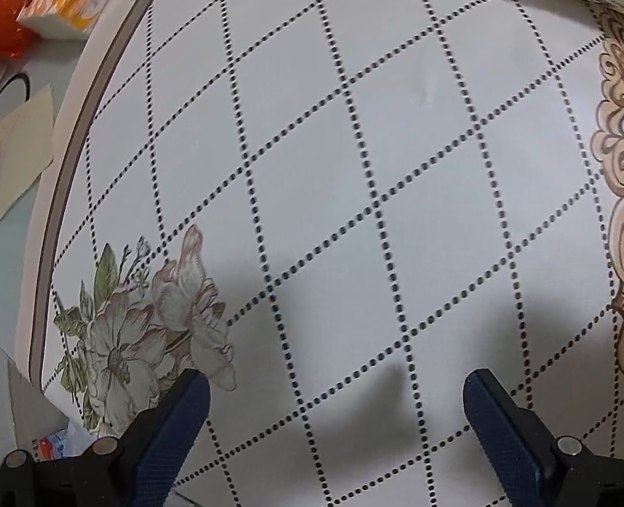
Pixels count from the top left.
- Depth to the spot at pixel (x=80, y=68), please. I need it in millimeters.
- About 272mm
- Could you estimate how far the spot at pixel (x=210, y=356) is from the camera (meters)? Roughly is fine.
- About 0.24m
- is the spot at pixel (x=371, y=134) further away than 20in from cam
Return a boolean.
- False
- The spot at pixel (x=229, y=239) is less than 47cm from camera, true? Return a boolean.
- True
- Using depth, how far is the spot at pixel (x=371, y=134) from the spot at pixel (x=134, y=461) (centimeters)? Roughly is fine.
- About 21cm
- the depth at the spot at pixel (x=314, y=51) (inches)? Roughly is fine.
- About 9in
